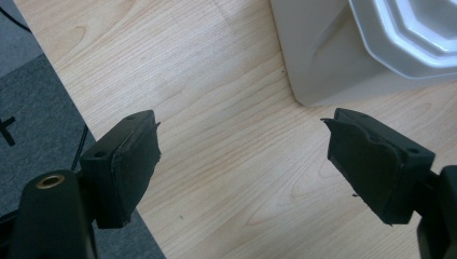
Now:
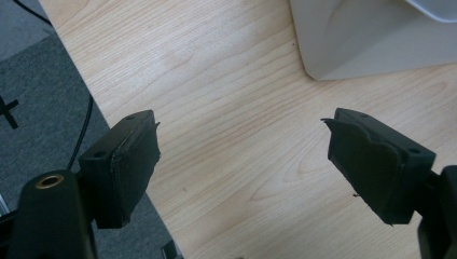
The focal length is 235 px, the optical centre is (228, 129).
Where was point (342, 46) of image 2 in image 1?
[326, 82]
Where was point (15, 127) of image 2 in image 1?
[12, 144]
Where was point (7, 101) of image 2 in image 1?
[3, 119]
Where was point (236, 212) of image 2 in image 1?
[232, 237]
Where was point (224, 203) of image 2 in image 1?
[220, 229]
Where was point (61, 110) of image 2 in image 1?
[59, 126]
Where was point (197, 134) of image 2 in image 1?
[192, 162]
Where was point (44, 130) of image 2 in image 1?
[42, 146]
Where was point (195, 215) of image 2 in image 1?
[192, 242]
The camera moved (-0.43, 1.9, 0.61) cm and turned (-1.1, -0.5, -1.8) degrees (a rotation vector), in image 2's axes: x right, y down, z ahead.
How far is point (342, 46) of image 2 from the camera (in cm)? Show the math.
Same point in image 1: (326, 82)
Lens distortion: small
Without the rotation = (326, 82) rotated by (1.1, 0.5, 1.8) degrees = (330, 80)
Parallax in y = 80 - 46 = 34 px
Pixels from centre = 80 - 129 = -49 px
Depth = (focal length * move down - pixels from centre * move ahead) / parallax = (235 * 1.9 - (-49) * 0.61) / 34 = (446.5 - (-29.89)) / 34 = 476.39 / 34 = 14.0 cm
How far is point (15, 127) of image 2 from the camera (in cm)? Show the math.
Same point in image 1: (12, 144)
Lens distortion: small
Without the rotation = (12, 144) rotated by (1.1, 0.5, 1.8) degrees = (16, 133)
Parallax in y = 133 - 127 = 6 px, too small to triangulate
Depth by eye: about 77.9 cm
